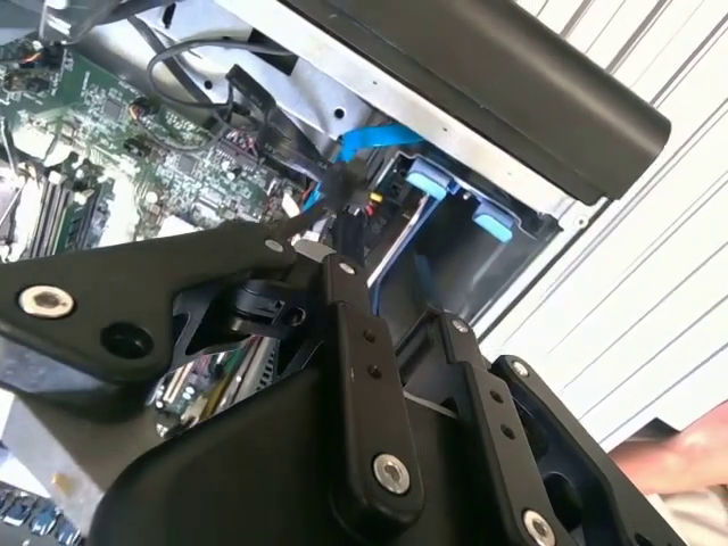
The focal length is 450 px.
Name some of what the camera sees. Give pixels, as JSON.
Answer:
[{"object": "flat blue wire", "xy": [381, 139]}]

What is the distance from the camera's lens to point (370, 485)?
63mm

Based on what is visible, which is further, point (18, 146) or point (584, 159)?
point (18, 146)

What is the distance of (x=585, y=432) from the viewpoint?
0.10 meters

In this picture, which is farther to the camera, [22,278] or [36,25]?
[36,25]

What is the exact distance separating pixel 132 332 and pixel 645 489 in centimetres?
68.0

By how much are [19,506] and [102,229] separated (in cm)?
23.4

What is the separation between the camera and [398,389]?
8.5cm

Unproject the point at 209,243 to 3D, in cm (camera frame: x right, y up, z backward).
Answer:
(-3.5, 0.6, -10.2)

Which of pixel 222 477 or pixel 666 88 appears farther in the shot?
pixel 666 88

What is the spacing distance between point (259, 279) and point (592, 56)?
0.28 meters

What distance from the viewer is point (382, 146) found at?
174 millimetres

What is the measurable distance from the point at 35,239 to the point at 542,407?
0.39 meters

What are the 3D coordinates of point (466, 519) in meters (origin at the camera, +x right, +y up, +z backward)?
(0.017, -0.041, -0.074)

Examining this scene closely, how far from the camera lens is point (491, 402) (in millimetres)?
93

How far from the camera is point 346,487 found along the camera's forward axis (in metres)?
0.06

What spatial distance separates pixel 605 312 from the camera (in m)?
0.37

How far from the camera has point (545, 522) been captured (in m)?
0.07
